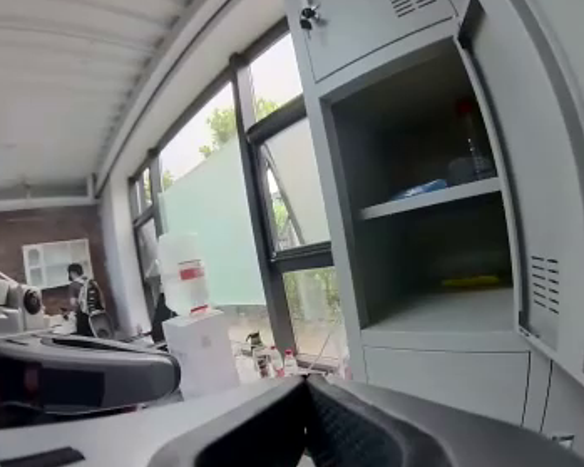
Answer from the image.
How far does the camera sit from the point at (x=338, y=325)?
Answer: The point at (x=338, y=325) appears at a camera distance of 1327 mm.
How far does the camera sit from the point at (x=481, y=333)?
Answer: The point at (x=481, y=333) appears at a camera distance of 275 mm.
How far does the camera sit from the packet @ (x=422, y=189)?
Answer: The packet @ (x=422, y=189) appears at a camera distance of 402 mm.
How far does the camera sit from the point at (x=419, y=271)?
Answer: The point at (x=419, y=271) appears at a camera distance of 680 mm.
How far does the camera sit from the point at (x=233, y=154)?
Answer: The point at (x=233, y=154) appears at a camera distance of 1754 mm.
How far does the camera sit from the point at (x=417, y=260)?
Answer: The point at (x=417, y=260) appears at a camera distance of 682 mm.
